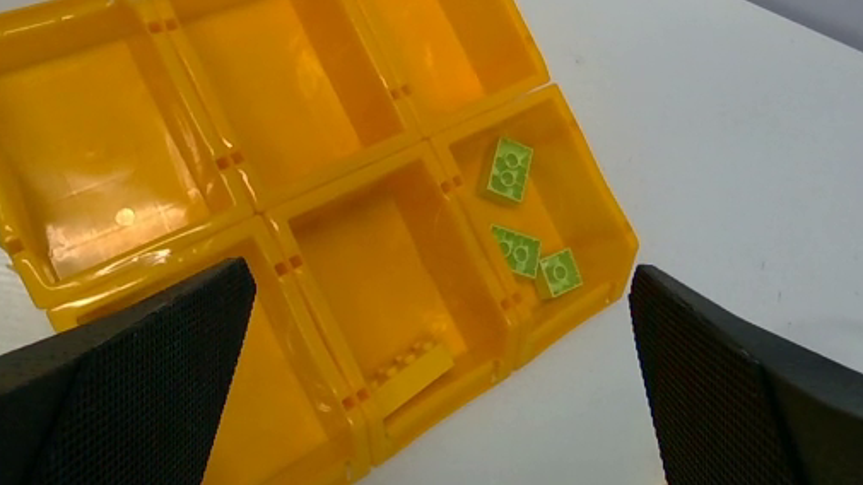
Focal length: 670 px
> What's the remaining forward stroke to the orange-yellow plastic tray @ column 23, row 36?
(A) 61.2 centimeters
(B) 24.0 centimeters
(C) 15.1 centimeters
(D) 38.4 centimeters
B
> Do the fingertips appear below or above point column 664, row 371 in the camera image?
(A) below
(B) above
B
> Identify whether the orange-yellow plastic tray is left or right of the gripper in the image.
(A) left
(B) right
A
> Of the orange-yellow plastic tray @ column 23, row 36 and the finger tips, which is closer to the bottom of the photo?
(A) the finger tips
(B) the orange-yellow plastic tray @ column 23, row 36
A
